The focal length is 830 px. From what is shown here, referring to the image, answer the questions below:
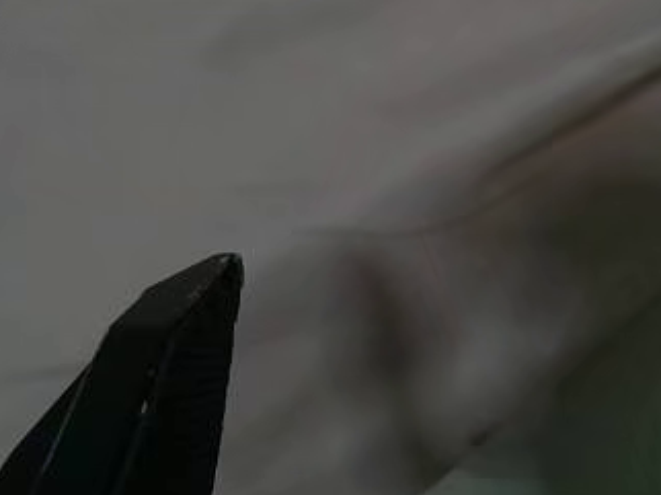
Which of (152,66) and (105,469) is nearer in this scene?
(105,469)

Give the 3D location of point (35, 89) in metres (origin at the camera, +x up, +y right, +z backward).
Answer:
(0.036, -0.065, -0.191)

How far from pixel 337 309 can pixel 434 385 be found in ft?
0.12

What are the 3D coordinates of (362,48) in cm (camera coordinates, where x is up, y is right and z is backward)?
(4.6, 0.7, -19.0)

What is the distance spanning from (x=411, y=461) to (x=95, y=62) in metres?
0.12

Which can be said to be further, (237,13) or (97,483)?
(237,13)

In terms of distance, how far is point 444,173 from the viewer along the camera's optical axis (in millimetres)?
181

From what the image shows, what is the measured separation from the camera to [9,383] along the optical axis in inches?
7.02

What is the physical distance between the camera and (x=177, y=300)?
98 millimetres

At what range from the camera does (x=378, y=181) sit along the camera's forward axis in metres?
0.18

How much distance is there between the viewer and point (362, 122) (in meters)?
0.18

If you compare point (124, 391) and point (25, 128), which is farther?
point (25, 128)

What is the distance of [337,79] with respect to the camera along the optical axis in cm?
18.8

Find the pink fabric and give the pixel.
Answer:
(442,101)

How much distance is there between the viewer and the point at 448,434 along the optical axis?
0.20m

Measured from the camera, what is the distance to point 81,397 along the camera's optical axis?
0.271 feet

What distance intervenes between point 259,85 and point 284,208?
0.101 ft
